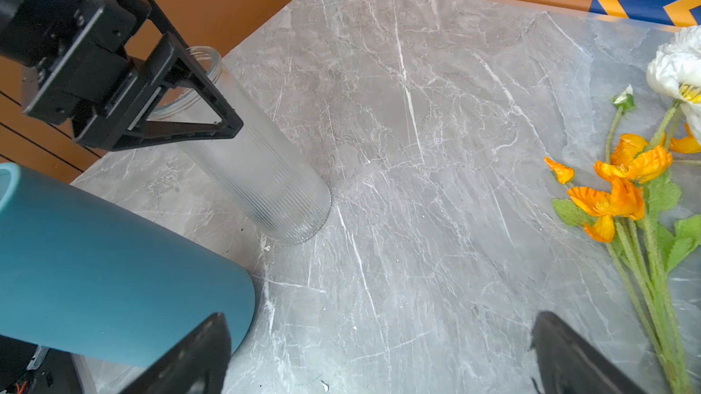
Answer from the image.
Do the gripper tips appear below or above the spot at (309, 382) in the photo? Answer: Above
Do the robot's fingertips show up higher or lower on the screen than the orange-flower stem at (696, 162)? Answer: Lower
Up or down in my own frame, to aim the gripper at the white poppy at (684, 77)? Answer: Up
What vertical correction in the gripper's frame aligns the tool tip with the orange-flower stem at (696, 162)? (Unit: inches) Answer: 2 inches down
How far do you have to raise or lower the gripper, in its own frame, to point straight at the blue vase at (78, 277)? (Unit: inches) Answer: 2 inches down
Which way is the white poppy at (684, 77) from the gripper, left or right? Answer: Right
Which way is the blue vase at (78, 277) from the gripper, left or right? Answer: Left
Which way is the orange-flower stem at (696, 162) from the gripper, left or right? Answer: Right
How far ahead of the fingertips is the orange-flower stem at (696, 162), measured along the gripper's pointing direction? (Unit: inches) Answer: 8 inches
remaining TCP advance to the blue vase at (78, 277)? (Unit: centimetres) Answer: 7 centimetres
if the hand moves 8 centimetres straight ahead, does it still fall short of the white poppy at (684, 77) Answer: Yes
